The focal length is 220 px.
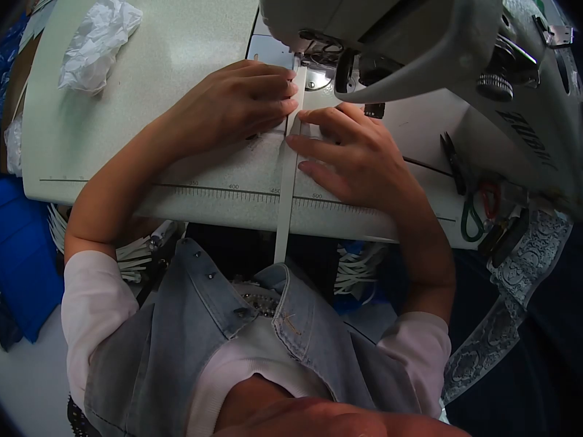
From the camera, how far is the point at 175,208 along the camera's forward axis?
260mm

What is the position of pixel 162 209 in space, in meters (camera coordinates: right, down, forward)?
(-0.169, -0.012, 0.258)

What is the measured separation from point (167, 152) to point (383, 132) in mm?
208

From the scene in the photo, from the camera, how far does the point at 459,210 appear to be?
0.292m

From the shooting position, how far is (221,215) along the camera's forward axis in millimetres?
269

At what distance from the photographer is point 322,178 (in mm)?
227

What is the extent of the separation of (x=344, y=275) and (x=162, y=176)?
0.764 meters

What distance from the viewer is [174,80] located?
197 millimetres

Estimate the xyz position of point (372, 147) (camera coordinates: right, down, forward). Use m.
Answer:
(0.074, -0.065, 0.187)

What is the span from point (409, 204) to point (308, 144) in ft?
0.407

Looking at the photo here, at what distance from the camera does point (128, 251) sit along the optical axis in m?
0.707

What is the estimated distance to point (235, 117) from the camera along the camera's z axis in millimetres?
160

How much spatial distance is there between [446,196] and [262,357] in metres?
0.342

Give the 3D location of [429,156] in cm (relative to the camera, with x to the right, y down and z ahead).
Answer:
(18.9, -8.5, 25.7)

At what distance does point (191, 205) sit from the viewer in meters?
0.260

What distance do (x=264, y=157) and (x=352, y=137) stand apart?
10.4 cm

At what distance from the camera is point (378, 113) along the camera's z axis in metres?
0.120

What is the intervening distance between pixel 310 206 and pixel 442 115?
233mm
